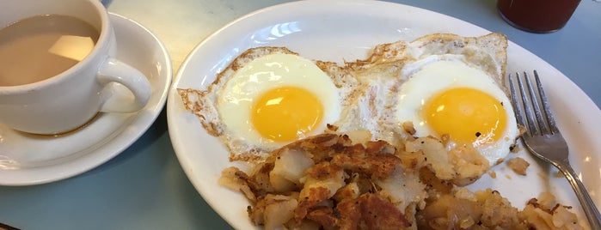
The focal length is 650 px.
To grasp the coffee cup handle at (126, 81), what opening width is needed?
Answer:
2.9 centimeters
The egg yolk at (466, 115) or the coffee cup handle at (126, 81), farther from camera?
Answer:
the egg yolk
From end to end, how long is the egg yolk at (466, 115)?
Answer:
4.7 centimeters
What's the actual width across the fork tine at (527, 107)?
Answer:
0.4 centimeters
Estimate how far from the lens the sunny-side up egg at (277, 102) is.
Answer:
35.6 centimeters
